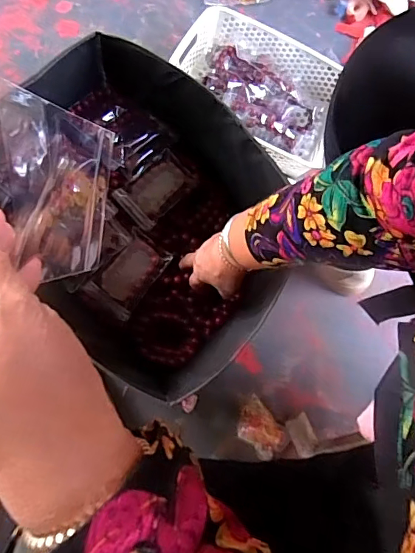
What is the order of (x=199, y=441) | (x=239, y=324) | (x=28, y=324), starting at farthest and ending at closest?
1. (x=199, y=441)
2. (x=239, y=324)
3. (x=28, y=324)

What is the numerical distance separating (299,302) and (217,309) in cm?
14.4

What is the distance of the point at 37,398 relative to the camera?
0.527 feet

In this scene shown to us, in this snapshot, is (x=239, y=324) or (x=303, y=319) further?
(x=303, y=319)

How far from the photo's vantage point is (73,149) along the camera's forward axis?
24.96 inches

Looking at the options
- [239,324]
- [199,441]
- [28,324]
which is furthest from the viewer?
[199,441]

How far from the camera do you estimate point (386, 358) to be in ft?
2.497

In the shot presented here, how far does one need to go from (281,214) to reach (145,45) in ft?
1.773

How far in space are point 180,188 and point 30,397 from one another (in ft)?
1.809

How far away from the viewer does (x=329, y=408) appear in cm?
74.1

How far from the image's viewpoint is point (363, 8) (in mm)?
814

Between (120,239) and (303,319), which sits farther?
(303,319)

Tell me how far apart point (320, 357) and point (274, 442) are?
0.465ft

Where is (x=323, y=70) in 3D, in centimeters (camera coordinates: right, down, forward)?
(20.0, -35.6, 72.4)

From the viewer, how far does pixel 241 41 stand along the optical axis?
0.723 m

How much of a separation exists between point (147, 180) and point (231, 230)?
0.223 metres

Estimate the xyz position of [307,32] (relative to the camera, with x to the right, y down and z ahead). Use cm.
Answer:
(19.8, -48.2, 81.5)

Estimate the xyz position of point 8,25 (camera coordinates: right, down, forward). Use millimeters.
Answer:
(-372, -465, 731)

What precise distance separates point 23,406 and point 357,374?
0.667 meters

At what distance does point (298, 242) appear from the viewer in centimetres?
41.1

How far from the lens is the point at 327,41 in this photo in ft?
2.670

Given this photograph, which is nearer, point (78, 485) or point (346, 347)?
point (78, 485)

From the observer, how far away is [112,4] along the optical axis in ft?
2.504
